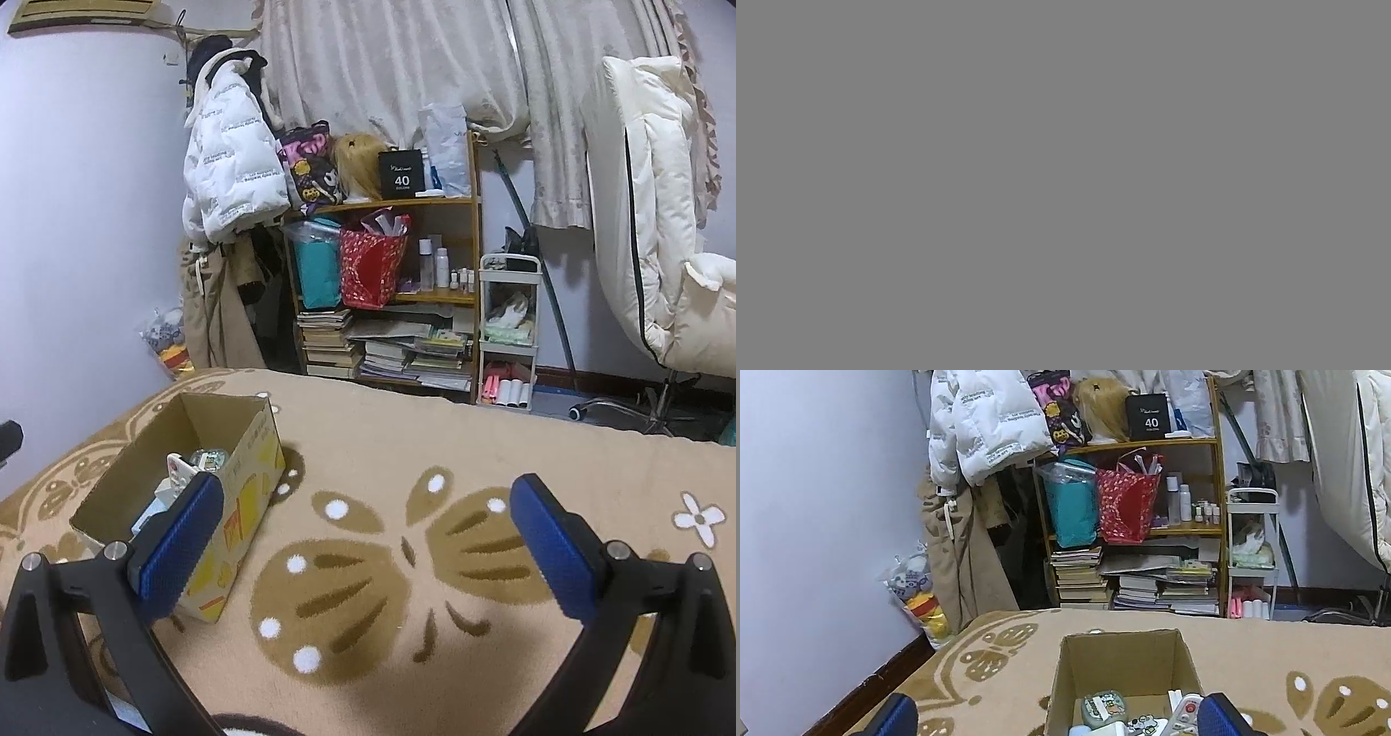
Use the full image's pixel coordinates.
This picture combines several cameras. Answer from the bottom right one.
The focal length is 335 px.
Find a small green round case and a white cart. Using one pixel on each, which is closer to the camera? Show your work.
Small green round case: pixel (1105, 708), depth: about 39.2 cm
White cart: pixel (1252, 555), depth: about 105.6 cm
Comparison: 39.2 < 105.6
Closer to the camera: small green round case
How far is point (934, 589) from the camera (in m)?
1.272
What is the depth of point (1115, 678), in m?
0.429
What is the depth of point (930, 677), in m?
0.576
